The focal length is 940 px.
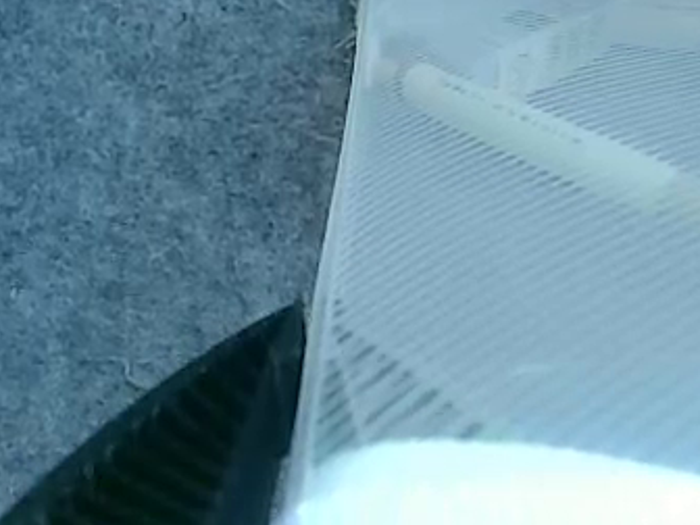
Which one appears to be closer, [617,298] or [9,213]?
[617,298]

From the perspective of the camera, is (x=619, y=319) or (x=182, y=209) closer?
(x=619, y=319)

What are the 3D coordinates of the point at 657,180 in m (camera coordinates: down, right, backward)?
(-0.021, 0.077, -0.238)

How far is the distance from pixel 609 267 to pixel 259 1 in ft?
0.40

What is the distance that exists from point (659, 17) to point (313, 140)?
0.342 feet

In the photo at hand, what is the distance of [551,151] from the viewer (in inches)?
9.42

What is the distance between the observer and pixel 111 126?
0.869 ft

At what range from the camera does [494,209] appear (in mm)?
223

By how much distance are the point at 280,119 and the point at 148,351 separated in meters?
0.08

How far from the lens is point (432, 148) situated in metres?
0.24

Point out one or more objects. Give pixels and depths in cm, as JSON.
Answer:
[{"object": "long pale stick", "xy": [617, 163], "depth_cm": 23.9}]

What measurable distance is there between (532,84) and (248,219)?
88 millimetres

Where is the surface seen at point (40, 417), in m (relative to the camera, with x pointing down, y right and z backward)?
(0.045, -0.090, -0.279)

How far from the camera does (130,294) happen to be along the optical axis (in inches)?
10.76

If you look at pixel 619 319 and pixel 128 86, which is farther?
pixel 128 86

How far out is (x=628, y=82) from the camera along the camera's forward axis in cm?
25.7

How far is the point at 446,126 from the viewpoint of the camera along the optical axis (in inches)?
9.56

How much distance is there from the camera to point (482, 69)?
0.26m
